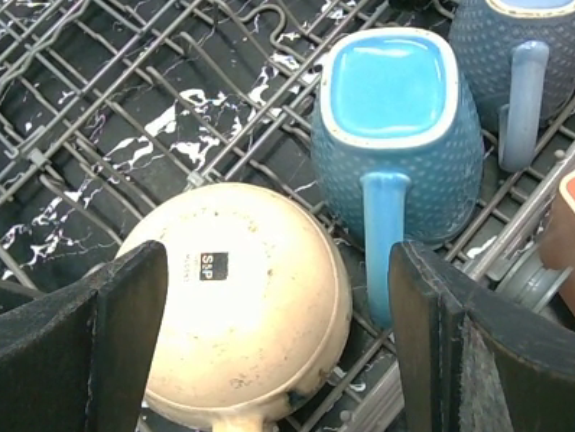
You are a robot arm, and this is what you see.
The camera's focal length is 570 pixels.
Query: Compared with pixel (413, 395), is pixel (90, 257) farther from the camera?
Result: yes
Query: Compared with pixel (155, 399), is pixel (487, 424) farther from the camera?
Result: no
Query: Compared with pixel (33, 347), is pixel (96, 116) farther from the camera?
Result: yes
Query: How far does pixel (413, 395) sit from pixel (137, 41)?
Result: ~345 mm
